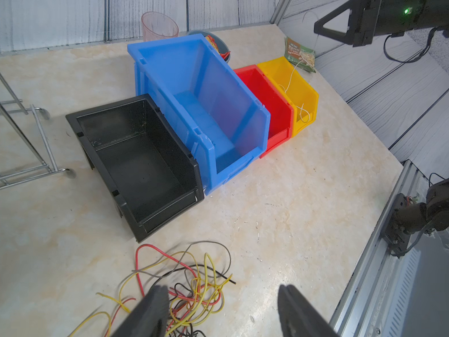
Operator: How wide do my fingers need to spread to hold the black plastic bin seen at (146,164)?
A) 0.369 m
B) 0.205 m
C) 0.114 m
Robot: C)
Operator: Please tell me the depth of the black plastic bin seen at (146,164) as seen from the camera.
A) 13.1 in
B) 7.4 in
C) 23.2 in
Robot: A)
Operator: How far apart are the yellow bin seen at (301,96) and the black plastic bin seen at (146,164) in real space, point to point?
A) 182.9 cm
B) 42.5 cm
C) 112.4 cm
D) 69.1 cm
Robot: B)
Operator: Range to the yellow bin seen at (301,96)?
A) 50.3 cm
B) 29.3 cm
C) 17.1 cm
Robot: A)
